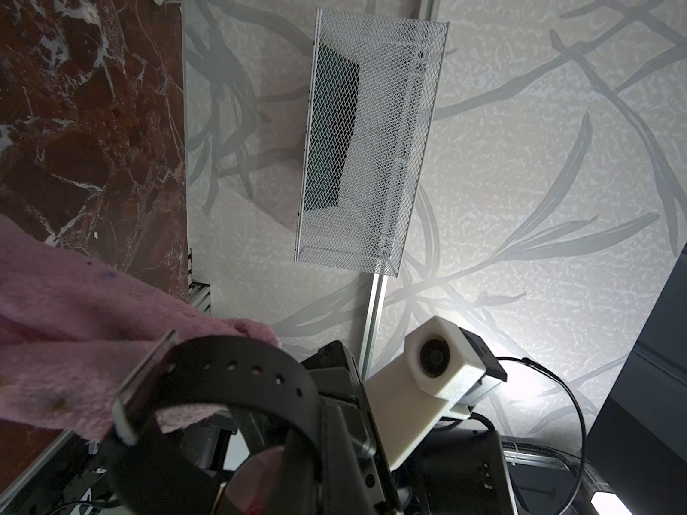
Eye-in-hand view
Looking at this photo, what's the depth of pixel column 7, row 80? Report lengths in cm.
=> 19.0
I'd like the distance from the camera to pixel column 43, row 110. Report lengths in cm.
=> 21.8
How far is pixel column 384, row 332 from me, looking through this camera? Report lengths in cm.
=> 66.2
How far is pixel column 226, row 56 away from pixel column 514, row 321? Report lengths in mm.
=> 757
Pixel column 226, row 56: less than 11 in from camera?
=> no
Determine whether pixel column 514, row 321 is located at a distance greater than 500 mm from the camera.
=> yes
